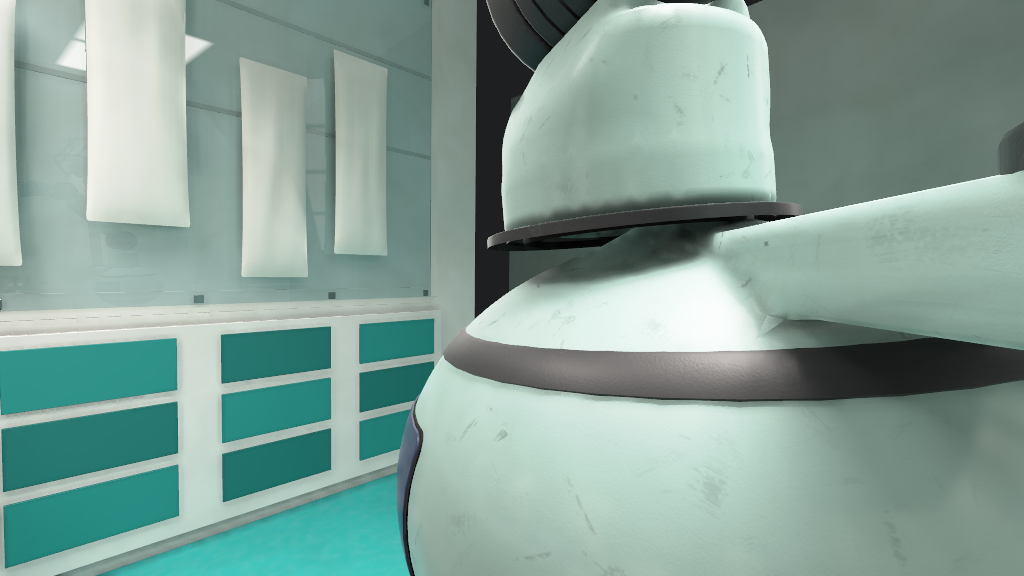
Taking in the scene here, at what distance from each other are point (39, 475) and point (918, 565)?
1.966 m

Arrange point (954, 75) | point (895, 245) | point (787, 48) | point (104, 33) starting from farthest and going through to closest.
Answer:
point (787, 48) > point (954, 75) > point (104, 33) > point (895, 245)

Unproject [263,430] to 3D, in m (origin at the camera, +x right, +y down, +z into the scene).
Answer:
(-0.963, 0.552, 1.721)

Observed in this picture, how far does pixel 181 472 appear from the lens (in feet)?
5.077

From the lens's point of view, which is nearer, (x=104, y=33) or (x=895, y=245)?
(x=895, y=245)

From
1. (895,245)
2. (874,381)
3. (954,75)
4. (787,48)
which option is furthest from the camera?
(787,48)

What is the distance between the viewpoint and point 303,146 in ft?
5.754

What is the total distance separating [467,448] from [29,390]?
5.885 ft

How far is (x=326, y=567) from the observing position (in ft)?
4.790

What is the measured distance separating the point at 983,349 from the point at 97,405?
1.943 meters

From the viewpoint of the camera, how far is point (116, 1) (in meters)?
1.348

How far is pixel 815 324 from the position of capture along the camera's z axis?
5.27 inches

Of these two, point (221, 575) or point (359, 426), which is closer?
point (221, 575)

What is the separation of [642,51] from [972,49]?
2722 mm

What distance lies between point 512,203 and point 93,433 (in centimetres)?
180.8

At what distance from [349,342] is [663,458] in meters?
2.000

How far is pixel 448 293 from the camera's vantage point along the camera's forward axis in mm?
2374

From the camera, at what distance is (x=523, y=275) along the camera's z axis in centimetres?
379.6

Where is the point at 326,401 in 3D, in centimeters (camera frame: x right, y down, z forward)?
(-79.0, 48.3, 189.0)

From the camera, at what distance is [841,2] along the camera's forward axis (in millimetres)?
2210

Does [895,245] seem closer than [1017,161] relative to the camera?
No

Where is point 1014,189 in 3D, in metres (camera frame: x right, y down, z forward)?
(0.080, -0.016, 0.070)

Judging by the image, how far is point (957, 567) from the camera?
0.321ft
